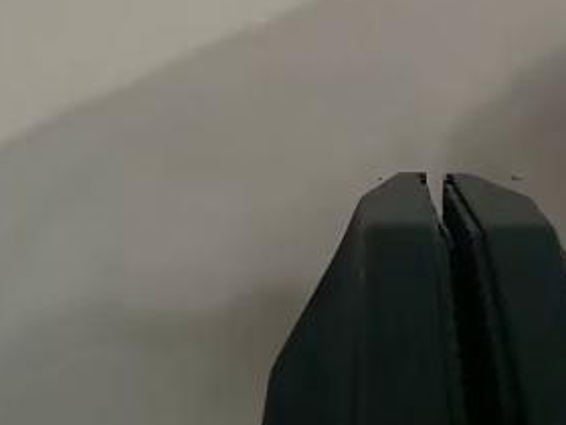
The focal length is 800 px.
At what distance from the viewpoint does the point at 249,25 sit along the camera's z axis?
0.813 ft

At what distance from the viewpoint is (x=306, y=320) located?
70 mm

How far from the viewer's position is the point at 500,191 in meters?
0.08

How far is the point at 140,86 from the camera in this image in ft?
0.73

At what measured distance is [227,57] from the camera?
0.23 meters

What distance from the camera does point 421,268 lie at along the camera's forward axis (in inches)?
2.81

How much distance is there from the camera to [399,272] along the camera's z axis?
0.07 metres

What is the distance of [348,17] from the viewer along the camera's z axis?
9.96 inches
